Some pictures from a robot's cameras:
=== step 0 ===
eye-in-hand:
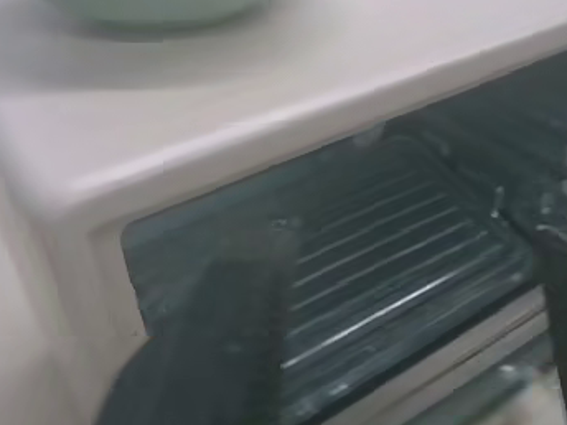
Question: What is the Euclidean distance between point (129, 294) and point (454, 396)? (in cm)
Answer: Estimated: 18 centimetres.

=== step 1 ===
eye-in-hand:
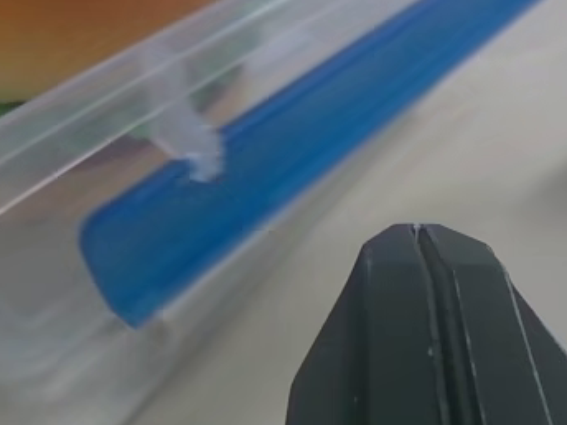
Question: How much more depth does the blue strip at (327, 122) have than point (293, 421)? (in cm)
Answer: It's 8 centimetres deeper.

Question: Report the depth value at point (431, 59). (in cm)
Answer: I'd estimate 15 centimetres.

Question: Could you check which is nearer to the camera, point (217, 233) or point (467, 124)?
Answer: The closer one is point (217, 233).

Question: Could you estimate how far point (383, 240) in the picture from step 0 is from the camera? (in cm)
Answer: The depth is 38 centimetres.

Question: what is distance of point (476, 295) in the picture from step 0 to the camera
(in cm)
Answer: I'd estimate 34 centimetres.

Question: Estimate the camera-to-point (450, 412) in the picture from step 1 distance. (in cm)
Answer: It's roughly 6 centimetres from the lens.

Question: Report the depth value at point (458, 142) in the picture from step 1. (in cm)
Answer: 20 centimetres or so.

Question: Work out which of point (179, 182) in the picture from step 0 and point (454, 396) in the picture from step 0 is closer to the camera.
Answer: Point (179, 182) in the picture from step 0 is nearer.

